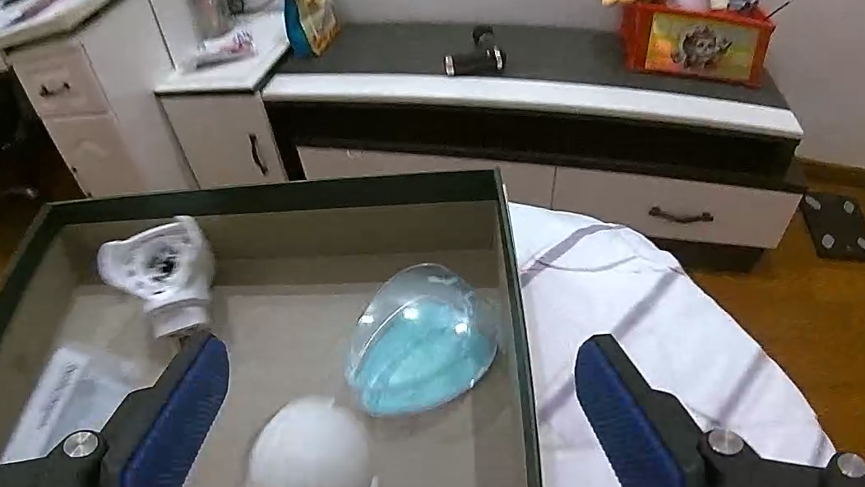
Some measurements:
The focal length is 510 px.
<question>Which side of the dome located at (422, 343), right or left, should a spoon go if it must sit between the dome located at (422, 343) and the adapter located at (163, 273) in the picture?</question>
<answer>Left.</answer>
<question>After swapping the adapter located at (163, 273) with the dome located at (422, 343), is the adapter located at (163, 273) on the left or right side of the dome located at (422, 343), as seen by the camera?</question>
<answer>Right.</answer>
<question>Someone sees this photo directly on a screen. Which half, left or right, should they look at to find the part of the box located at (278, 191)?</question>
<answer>Left.</answer>
